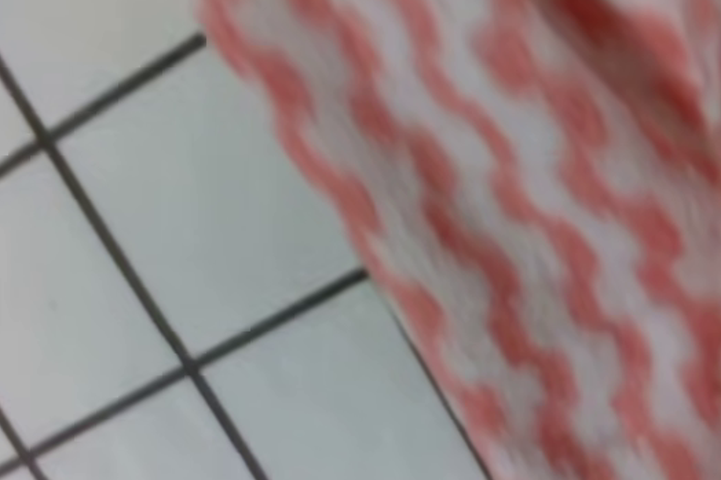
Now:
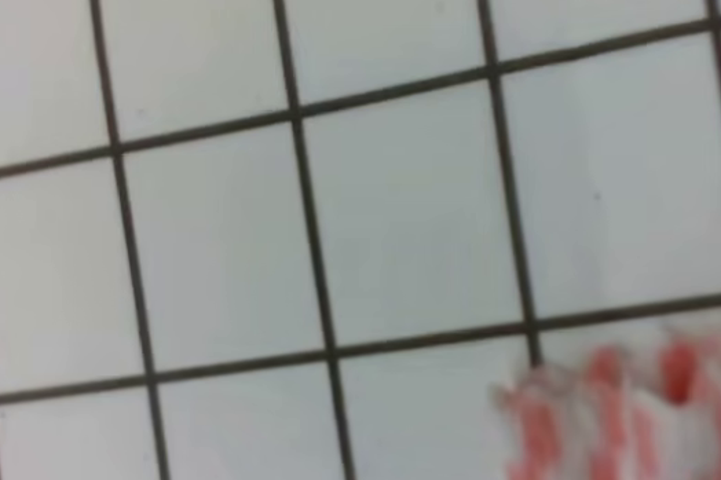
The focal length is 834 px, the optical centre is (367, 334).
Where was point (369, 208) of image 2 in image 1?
out of view
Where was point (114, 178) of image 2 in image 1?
out of view
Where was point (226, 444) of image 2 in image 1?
out of view
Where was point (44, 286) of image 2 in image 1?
out of view
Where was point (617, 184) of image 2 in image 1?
out of view
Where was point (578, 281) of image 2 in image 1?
out of view
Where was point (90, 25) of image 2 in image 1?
out of view
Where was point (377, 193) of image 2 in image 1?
out of view
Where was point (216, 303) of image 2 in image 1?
out of view
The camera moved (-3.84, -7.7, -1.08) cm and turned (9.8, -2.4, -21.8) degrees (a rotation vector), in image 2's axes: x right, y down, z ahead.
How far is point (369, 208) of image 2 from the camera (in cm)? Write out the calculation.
In image 1: out of view, so can't triangulate
Depth by eye ≈ 16.7 cm
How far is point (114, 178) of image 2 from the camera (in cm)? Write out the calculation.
In image 1: out of view, so can't triangulate
Depth by eye ≈ 18.0 cm
